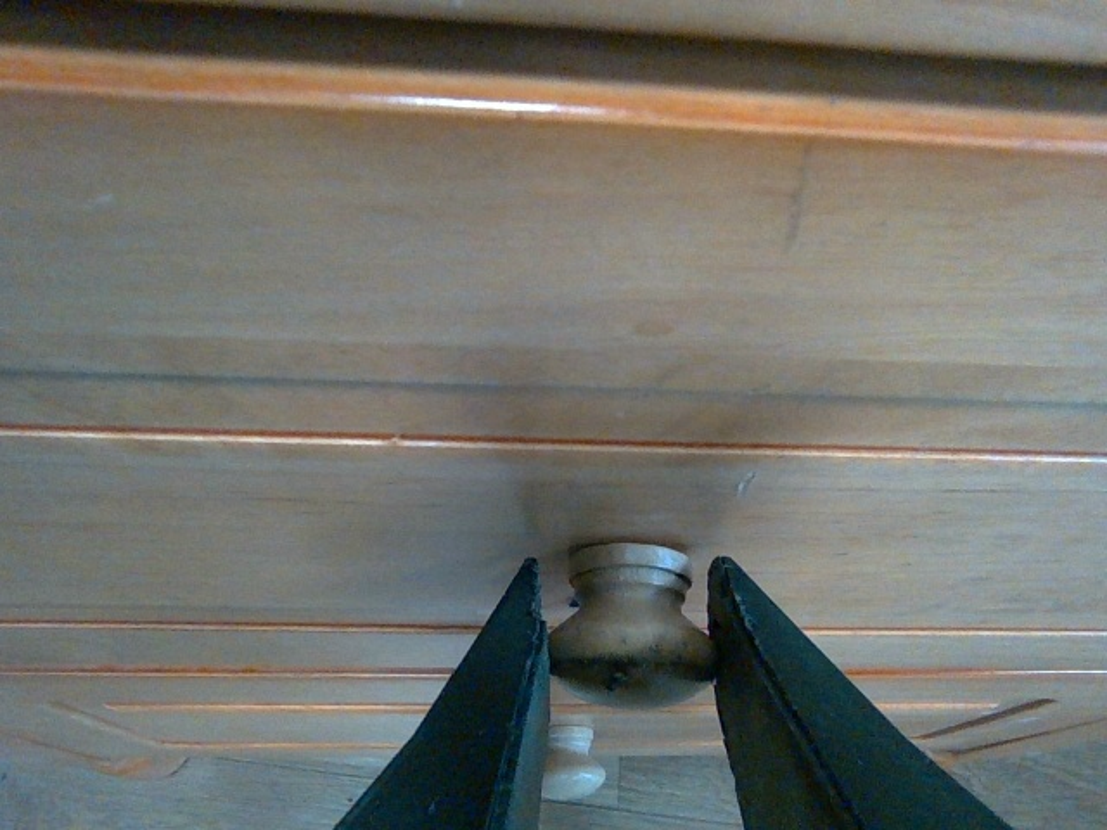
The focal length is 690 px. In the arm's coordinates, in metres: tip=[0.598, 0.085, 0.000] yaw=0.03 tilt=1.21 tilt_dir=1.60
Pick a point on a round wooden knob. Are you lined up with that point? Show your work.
Round wooden knob: pixel (632, 638)
Where the gripper would land if lowered vertically: (609, 578)
Gap right in the picture ≈ 0.002 m
Gap up in the picture ≈ -0.012 m
Picture right, in the arm's axes = (cos(yaw), sin(yaw)) = (cos(0.03), sin(0.03)) = (1.000, 0.030)
Picture up, in the arm's axes = (-sin(yaw), cos(yaw)) = (-0.030, 1.000)
Move = gap right * picture right + gap up * picture up = 0.002 * (1.000, 0.030) + (-0.012) * (-0.030, 1.000) = (0.002, -0.012) m
Target = tip + move = (0.598, 0.085) + (0.002, -0.012) = (0.600, 0.073) m
Distance to move = sqrt(0.002^2 + (-0.012)^2) = 0.012 m
Lined up (within 0.02 m)? 0.012 < 0.02, so yes
